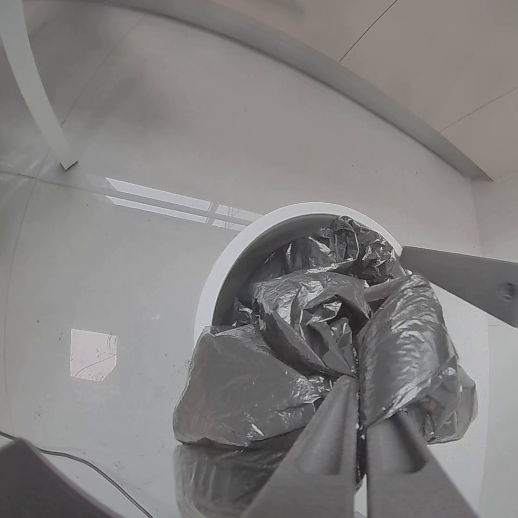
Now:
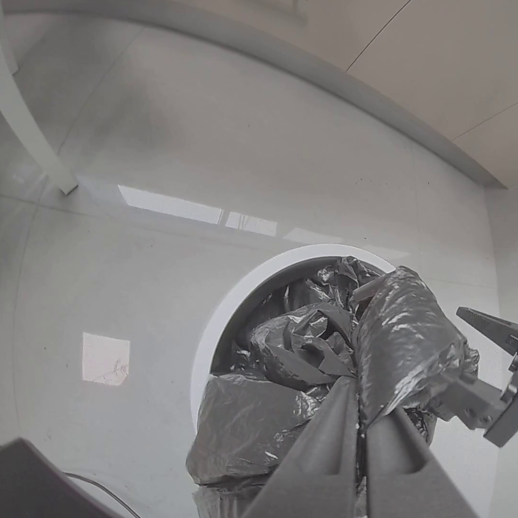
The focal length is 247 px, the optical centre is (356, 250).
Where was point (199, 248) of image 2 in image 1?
[195, 225]
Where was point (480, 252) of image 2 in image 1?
[466, 241]
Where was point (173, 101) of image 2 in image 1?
[171, 86]
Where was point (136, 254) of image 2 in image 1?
[132, 229]
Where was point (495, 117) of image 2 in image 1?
[481, 110]
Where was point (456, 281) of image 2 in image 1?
hidden
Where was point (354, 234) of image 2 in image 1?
hidden
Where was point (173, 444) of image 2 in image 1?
[165, 420]
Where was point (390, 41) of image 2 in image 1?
[381, 34]
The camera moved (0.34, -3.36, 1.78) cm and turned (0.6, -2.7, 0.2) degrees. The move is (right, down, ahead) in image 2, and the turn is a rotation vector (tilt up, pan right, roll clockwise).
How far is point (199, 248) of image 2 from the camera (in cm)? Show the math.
Match in image 1: (195, 225)
Lens distortion: too large to triangulate
Estimated depth ≈ 35.2 cm
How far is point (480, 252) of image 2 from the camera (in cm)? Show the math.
Match in image 1: (466, 241)
Lens distortion: too large to triangulate
Estimated depth ≈ 85.6 cm
